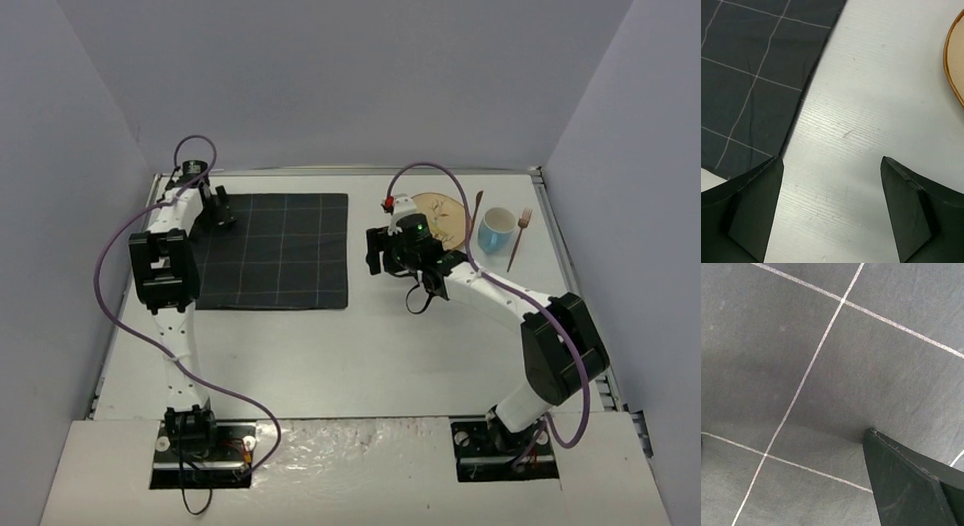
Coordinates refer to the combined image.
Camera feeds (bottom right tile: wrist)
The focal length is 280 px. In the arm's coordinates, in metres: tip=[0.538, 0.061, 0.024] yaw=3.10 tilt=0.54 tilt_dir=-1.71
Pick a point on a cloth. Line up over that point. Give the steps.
Cloth: at (802, 335)
Spot straight below the gripper: (781, 434)
Gap right in the picture ≈ 0.010 m
Gap up in the picture ≈ 0.053 m
Picture right, in the arm's axes = (cos(yaw), sin(yaw)) = (cos(3.10), sin(3.10)) = (-0.999, 0.042)
Picture up, in the arm's axes = (-sin(yaw), cos(yaw)) = (-0.042, -0.999)
Move = gap right × picture right + gap up × picture up = 0.010 × (-0.999, 0.042) + 0.053 × (-0.042, -0.999) = (-0.012, -0.053) m
Target = tip + move = (0.538, 0.061) + (-0.012, -0.053) = (0.526, 0.008) m
Length of the move = √((-0.012)² + (-0.053)²) = 0.054 m
Lined up before moving (within 0.02 m)? 0.054 ≥ 0.02, so no
